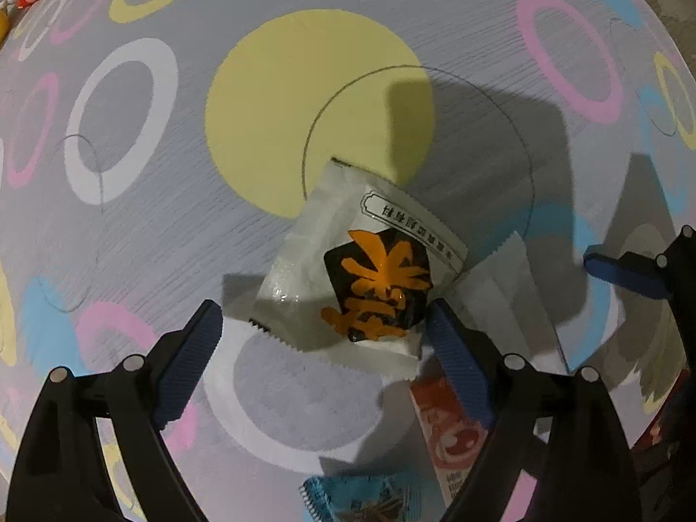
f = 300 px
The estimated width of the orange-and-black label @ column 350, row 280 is 0.039 meters.
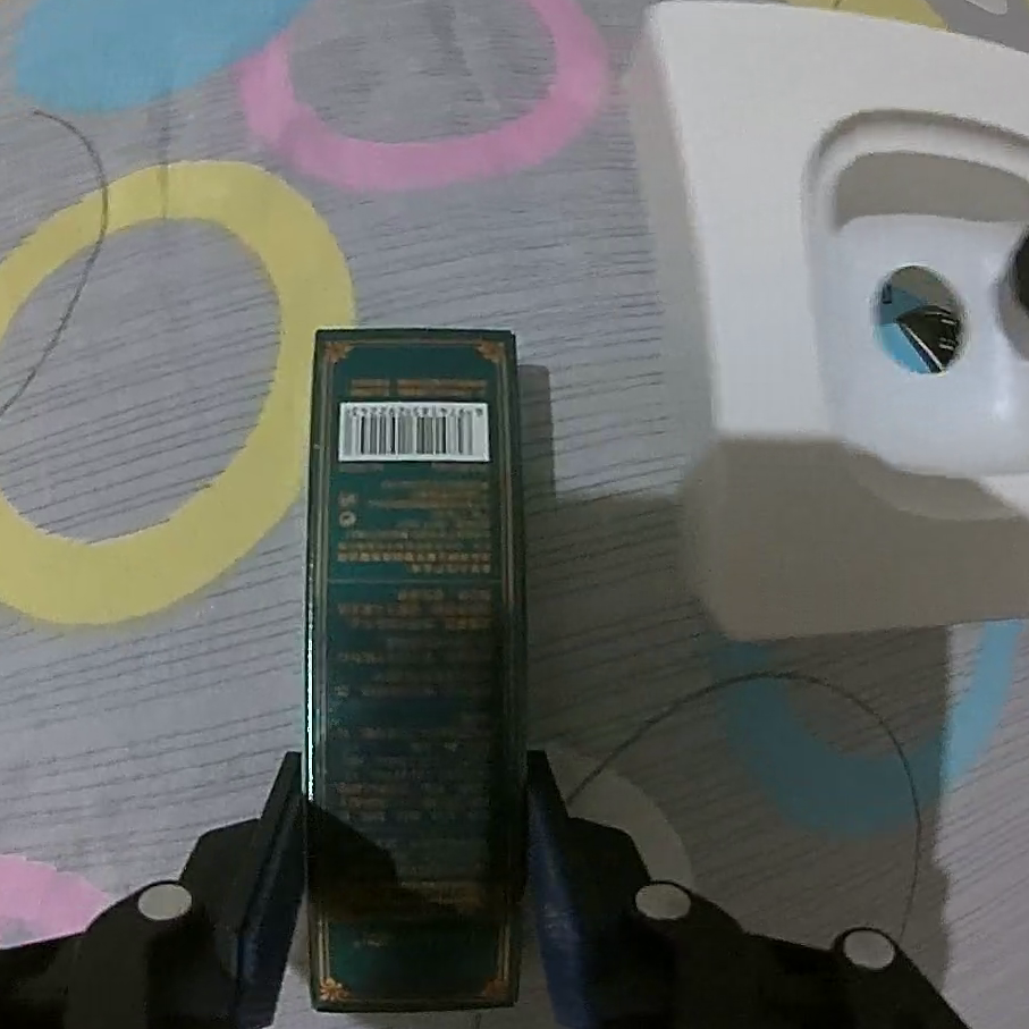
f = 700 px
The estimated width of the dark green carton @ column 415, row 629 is 0.034 meters.
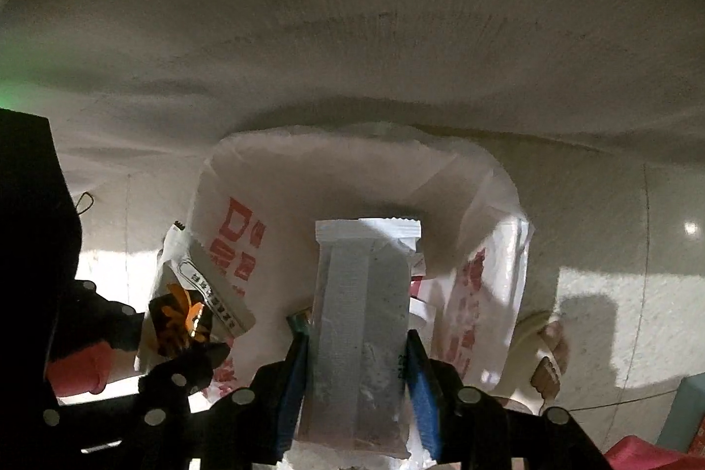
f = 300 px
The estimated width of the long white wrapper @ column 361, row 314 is 0.037 meters.
